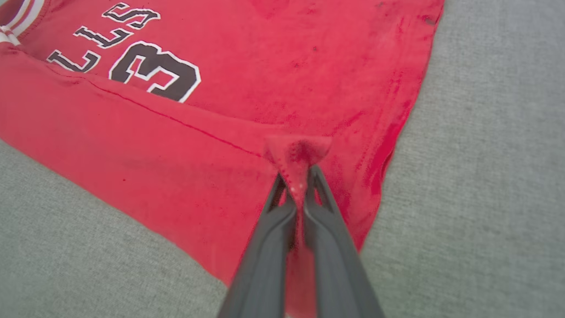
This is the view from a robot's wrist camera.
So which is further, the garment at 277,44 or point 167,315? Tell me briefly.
The garment at 277,44, I'd say.
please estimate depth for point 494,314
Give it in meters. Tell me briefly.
Roughly 0.112 m from the viewpoint.
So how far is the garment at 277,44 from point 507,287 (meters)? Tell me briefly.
0.199 m or so.
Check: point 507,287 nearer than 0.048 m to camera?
No
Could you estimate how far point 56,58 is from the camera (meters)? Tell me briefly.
That's 0.237 m.
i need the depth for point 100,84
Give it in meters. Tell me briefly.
0.201 m.
